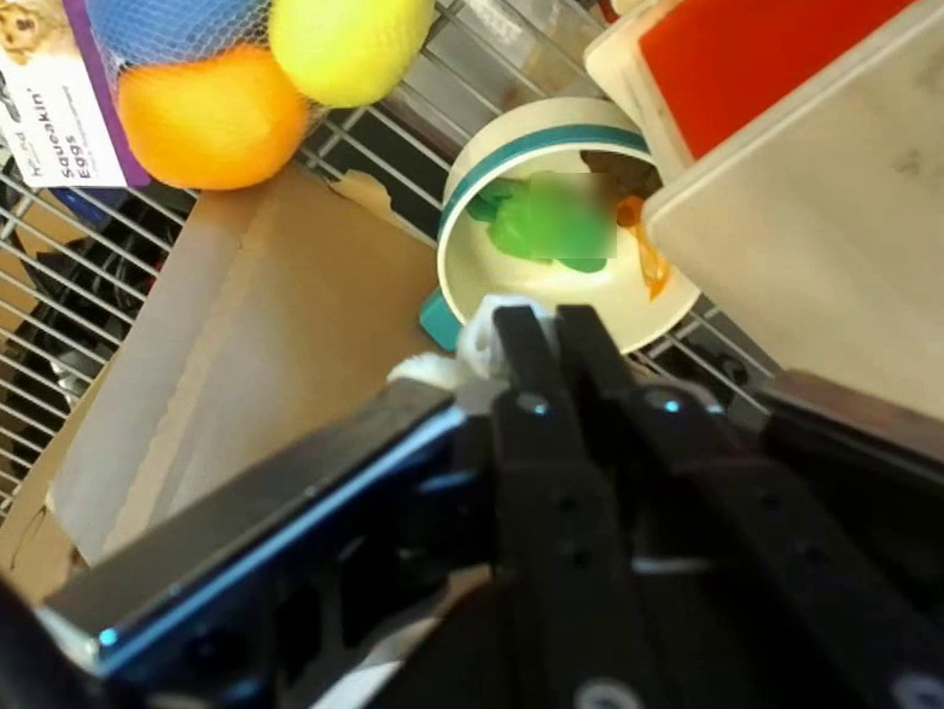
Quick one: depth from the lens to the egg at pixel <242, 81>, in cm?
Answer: 37.2cm
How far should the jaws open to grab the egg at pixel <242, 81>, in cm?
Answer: 8.3cm
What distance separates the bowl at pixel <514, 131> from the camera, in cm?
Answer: 39.1cm
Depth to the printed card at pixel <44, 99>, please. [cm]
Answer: 42.3cm
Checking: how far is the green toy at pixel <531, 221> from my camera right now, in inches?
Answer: 16.7in
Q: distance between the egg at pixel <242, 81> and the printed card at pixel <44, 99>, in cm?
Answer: 11.5cm
